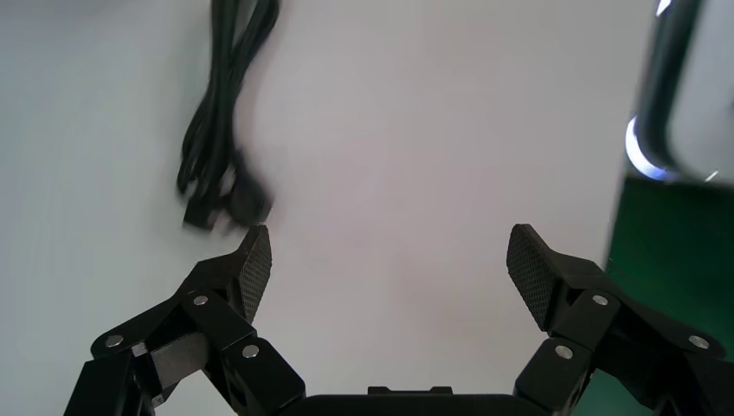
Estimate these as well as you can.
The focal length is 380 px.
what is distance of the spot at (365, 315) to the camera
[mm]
306
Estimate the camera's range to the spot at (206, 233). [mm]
305
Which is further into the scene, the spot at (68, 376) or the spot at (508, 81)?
spot at (68, 376)
